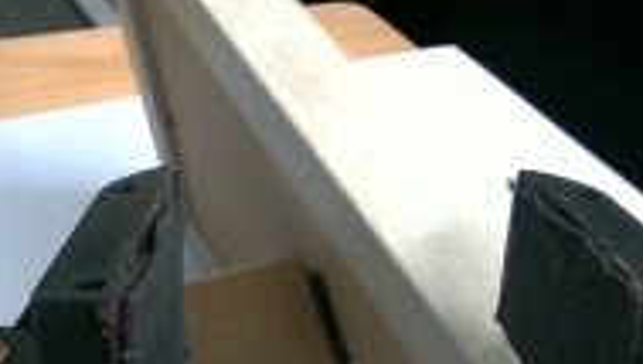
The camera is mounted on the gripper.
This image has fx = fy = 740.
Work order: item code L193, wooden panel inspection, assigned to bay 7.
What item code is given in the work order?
The item code in the work order is L193.
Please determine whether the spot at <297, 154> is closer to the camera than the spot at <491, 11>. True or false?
true
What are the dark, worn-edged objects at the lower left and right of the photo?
Gripper fingers
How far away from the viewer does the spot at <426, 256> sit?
14.7 cm
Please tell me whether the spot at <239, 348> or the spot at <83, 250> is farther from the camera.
the spot at <239, 348>
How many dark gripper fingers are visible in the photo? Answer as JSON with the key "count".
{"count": 2}
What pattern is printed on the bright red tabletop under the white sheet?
The tabletop is light brown, not red
